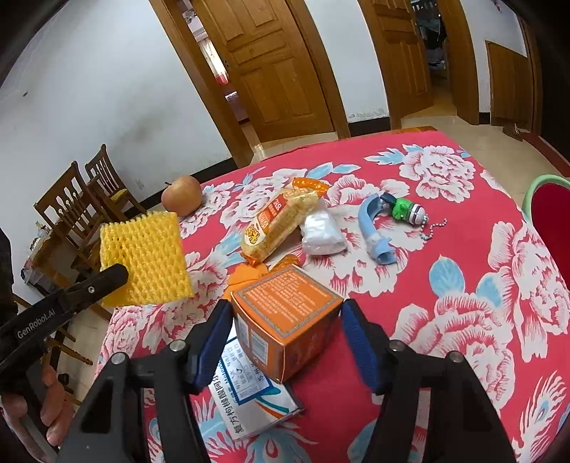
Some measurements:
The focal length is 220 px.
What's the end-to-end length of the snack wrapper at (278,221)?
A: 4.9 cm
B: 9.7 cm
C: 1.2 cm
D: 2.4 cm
B
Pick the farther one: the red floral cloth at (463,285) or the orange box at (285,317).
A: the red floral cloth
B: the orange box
A
